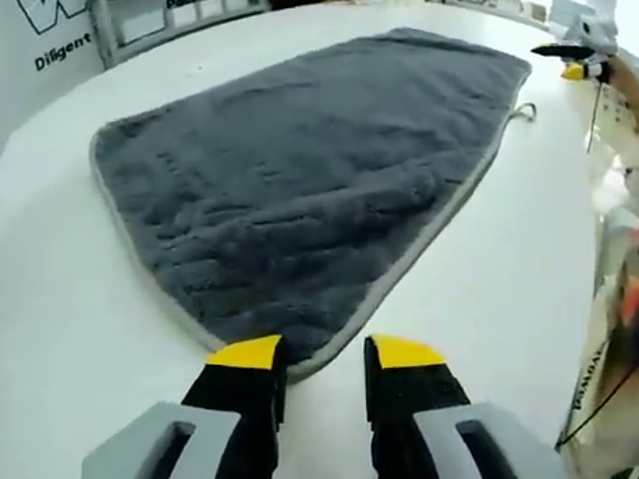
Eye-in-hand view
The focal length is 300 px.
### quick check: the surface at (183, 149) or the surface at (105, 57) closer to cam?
surface at (183, 149)

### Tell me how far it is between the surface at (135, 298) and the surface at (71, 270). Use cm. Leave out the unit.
7.7

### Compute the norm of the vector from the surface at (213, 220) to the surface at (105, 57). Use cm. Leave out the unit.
259.6

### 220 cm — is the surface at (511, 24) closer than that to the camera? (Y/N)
Y

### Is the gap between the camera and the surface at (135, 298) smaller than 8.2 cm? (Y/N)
N

